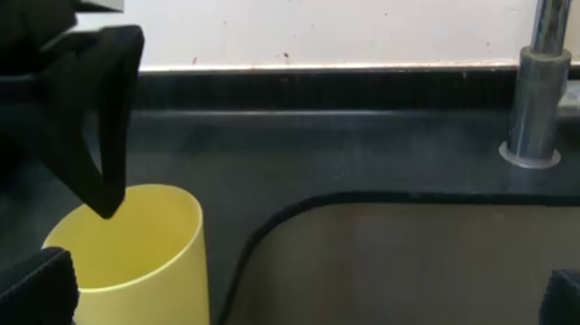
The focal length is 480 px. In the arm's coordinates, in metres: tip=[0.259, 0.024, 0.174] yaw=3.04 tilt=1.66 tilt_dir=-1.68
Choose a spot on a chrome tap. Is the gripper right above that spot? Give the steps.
Chrome tap: at (557, 9)
Where the gripper would land: below the image
Offset right in the image ≈ 0.156 m
Offset up in the image ≈ 0.276 m
Image right, in the arm's axes = (cos(yaw), sin(yaw)) = (cos(3.04), sin(3.04)) = (-0.995, 0.101)
Image up, in the arm's axes = (-sin(yaw), cos(yaw)) = (-0.101, -0.995)
Move = offset right · image right + offset up · image up = 0.156 · (-0.995, 0.101) + 0.276 · (-0.101, -0.995) = (-0.183, -0.259) m
New position = tip + move = (0.259, 0.024) + (-0.183, -0.259) = (0.076, -0.235) m
Distance to move = √((-0.183)² + (-0.259)²) = 0.317 m
Lined up (within 0.02 m)? 0.317 ≥ 0.02, so no
